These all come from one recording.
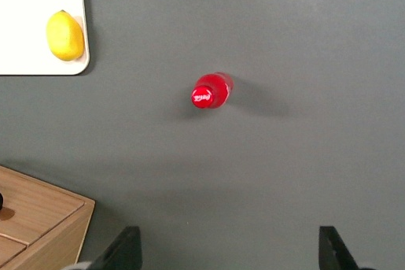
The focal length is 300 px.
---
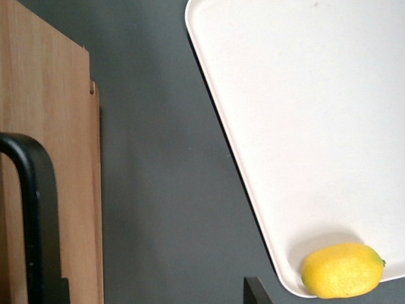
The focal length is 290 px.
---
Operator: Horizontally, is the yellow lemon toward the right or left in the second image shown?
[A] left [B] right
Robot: B
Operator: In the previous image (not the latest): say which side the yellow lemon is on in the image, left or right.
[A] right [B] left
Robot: B
